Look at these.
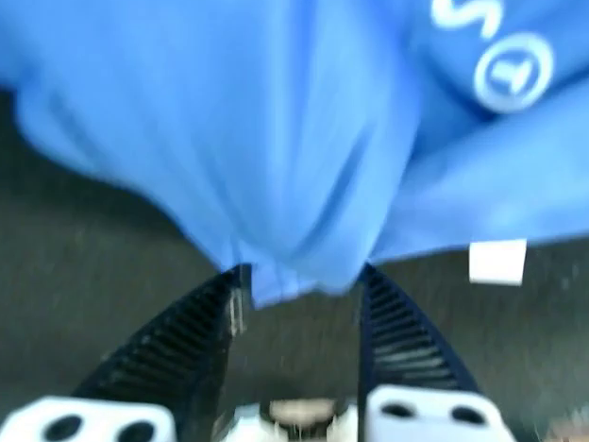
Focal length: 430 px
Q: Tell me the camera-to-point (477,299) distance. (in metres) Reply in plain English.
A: About 0.18 meters.
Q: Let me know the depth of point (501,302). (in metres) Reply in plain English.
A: Roughly 0.18 meters from the viewpoint.
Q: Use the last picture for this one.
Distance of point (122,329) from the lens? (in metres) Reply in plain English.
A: It's roughly 0.16 meters from the lens.
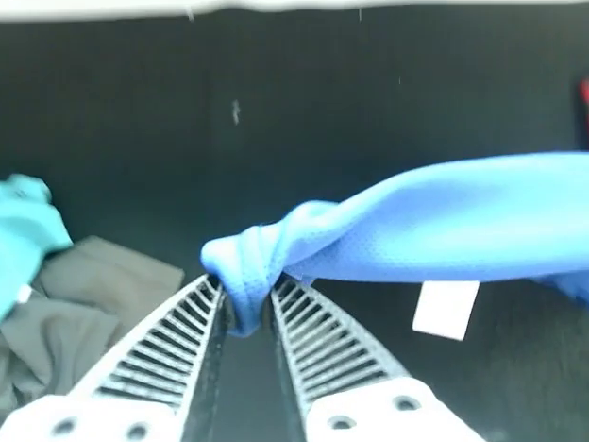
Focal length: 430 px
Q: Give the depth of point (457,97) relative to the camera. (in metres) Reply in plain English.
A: 0.46 meters.
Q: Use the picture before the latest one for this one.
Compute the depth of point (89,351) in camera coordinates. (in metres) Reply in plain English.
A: 0.17 meters, roughly.
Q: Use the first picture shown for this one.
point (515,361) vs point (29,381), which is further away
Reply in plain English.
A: Point (515,361) sits farther back.
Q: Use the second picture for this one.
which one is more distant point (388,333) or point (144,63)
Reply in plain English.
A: Probably point (144,63).
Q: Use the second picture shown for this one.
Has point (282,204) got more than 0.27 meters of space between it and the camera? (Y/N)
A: Y
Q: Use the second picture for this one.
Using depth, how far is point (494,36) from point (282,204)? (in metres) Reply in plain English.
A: Around 0.31 meters, point to point.
